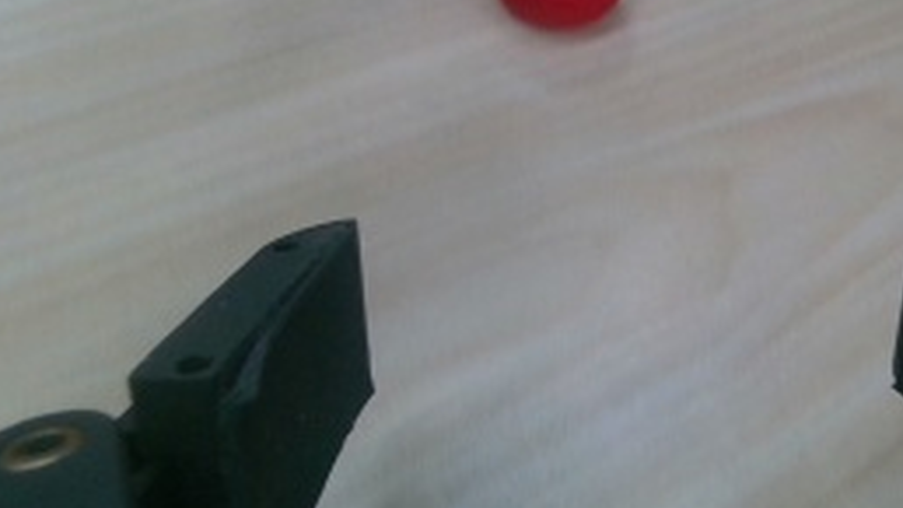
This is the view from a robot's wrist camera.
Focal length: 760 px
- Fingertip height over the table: 3 centimetres
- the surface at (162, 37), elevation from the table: 0 centimetres
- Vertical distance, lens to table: 13 centimetres
